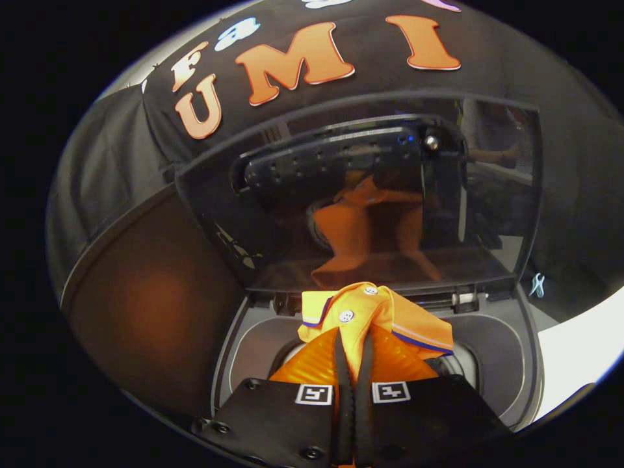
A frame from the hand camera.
What's the camera's distance to pixel (265,114)?
[a] 62 cm
[b] 35 cm
Answer: a
Could you tell me how far apart pixel (274,114) and pixel (343,93) really are?
[a] 11 cm
[b] 5 cm
[c] 25 cm
[d] 2 cm
Answer: c
Pixel (274,114) and pixel (307,88): which of them is farther from the lens?
[a] pixel (274,114)
[b] pixel (307,88)
Answer: a
checking depth order, pixel (316,108) or pixel (242,117) nearer the camera?
[a] pixel (242,117)
[b] pixel (316,108)
Answer: b
What's the camera's distance to pixel (257,94)?
[a] 98 cm
[b] 57 cm
[c] 33 cm
Answer: b
Need depth of pixel (343,93) from the camera.
[a] 18 cm
[b] 81 cm
[c] 29 cm
[d] 49 cm
Answer: d
